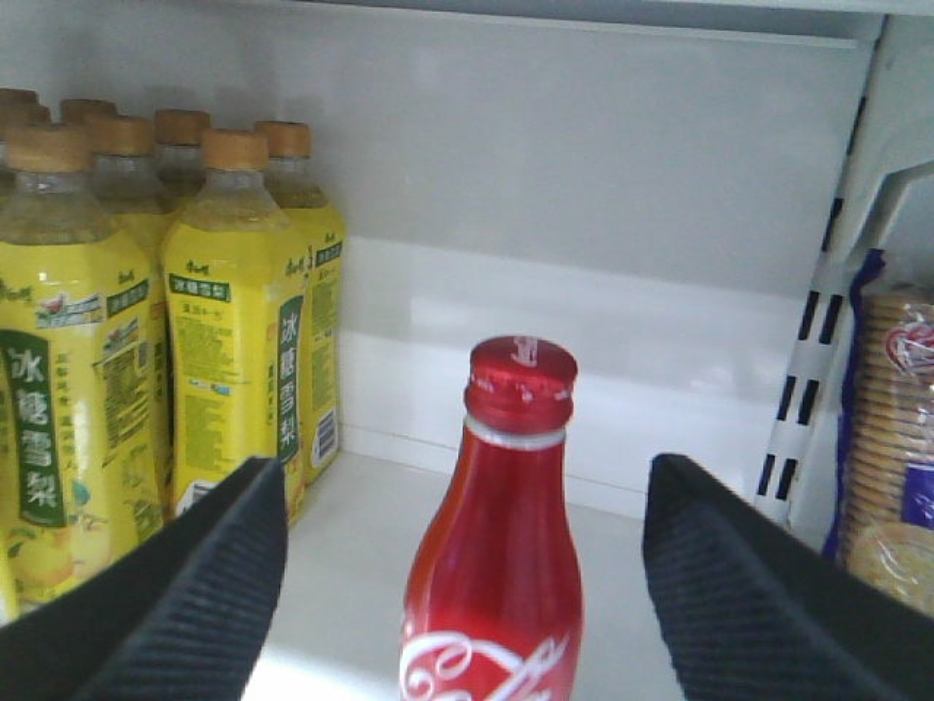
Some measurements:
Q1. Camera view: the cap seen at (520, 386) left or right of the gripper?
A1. Right

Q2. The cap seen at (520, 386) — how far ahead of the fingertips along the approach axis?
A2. 5.6 cm

